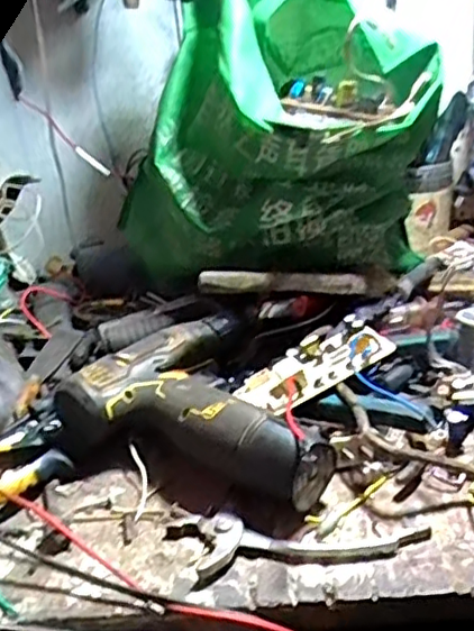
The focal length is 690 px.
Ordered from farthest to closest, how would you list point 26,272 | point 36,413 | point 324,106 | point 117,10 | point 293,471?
point 26,272 → point 117,10 → point 324,106 → point 36,413 → point 293,471

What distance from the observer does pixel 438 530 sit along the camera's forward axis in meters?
0.387

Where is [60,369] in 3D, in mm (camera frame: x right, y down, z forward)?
(-155, 48, 603)

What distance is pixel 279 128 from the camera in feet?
1.718

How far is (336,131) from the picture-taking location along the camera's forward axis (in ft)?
1.707

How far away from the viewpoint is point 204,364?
0.520 meters

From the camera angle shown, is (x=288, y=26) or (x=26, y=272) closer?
(x=288, y=26)

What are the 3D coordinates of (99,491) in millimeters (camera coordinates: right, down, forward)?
(-92, 118, 456)

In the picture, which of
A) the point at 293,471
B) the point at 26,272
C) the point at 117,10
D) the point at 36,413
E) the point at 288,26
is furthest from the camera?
the point at 26,272

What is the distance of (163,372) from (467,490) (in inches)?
8.62

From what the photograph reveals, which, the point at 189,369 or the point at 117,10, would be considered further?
the point at 117,10

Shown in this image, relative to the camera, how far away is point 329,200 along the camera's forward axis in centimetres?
57.3

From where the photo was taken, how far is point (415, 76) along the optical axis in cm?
56.8

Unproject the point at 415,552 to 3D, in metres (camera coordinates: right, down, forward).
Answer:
(0.099, 0.132, 0.374)

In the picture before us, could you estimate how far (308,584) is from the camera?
363 millimetres

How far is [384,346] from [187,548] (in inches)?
7.96

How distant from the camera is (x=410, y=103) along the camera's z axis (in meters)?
0.569

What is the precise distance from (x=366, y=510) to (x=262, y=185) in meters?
0.282

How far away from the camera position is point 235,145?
0.553 m

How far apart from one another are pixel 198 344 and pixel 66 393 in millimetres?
114

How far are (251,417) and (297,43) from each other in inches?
18.07

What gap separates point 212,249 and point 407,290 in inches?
7.07

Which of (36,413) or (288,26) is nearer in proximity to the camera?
(36,413)
